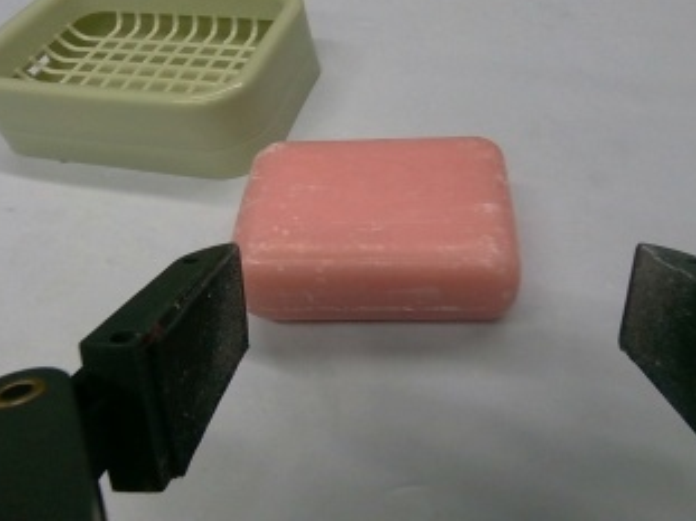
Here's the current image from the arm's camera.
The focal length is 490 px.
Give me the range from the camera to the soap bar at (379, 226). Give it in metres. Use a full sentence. The depth of the soap bar at (379, 226) is 0.127 metres.
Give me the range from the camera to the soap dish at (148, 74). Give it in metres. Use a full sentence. The depth of the soap dish at (148, 74) is 0.204 metres.
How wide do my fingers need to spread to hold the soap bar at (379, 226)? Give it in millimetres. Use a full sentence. For the soap bar at (379, 226), the width is 75 millimetres.
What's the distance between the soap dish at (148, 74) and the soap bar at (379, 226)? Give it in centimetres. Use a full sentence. The Euclidean distance from the soap dish at (148, 74) to the soap bar at (379, 226) measures 14.3 centimetres.
